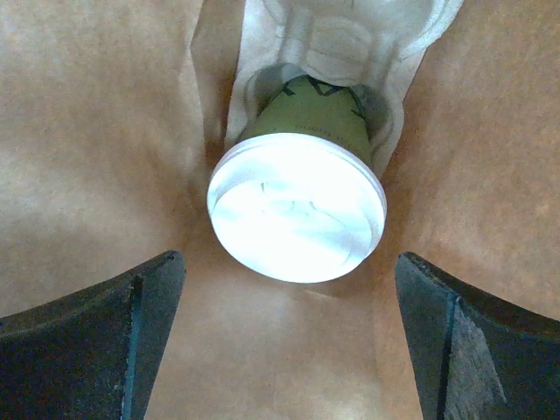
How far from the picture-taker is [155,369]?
12.5 centimetres

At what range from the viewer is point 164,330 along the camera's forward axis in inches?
5.23

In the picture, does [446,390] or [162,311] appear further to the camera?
[162,311]

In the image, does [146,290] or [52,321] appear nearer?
[52,321]

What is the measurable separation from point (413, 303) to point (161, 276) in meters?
0.085

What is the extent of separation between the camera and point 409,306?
12.7 centimetres

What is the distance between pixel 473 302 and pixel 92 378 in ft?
0.297

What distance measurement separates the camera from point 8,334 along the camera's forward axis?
0.068 meters

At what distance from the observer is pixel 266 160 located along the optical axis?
0.601 ft

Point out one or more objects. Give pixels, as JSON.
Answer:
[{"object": "green-sided takeout coffee", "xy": [296, 206]}, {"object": "pale pulp carrier", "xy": [338, 35]}, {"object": "brown paper bag", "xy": [66, 131]}]

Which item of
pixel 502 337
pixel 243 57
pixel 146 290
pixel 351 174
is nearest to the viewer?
pixel 502 337

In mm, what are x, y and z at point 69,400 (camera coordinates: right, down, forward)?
(-43, 39, 80)

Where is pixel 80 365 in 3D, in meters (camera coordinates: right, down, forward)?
(-0.043, 0.033, 0.084)

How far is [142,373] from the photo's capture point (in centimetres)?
11.5

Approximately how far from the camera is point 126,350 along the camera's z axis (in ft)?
0.343

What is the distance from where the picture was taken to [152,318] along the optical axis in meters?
0.122

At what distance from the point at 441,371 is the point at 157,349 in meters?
0.088
